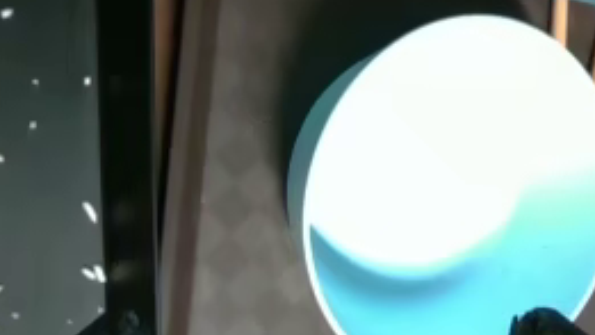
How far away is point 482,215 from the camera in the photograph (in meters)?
0.290

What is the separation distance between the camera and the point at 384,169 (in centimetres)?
27.3

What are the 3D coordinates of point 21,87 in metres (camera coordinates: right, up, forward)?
(-0.083, 0.024, 0.225)

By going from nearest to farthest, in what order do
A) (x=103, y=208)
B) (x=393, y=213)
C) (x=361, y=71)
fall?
(x=361, y=71) < (x=103, y=208) < (x=393, y=213)

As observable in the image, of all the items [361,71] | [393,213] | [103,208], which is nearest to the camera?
[361,71]

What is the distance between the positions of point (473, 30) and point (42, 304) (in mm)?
160

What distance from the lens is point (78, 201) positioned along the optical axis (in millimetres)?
237

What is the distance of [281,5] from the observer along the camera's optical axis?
0.251m

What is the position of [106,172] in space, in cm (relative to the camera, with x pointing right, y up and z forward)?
(-6.0, -0.1, 23.8)

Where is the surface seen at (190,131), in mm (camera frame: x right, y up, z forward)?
(-35, 12, 246)

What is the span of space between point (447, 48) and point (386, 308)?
0.307 ft

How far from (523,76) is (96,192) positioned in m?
0.149

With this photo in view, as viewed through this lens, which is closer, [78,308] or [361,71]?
[361,71]

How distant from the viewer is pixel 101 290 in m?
0.245

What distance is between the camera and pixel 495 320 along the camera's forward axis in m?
0.266

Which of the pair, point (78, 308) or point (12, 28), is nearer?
point (12, 28)

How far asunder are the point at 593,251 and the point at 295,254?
0.344 ft

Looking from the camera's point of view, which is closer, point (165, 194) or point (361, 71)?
point (361, 71)

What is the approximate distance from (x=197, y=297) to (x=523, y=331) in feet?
0.586

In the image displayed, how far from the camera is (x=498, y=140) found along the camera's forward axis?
28.2 cm

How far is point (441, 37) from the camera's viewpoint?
9.21 inches

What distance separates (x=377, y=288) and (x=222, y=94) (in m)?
0.090

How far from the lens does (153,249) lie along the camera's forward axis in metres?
0.232
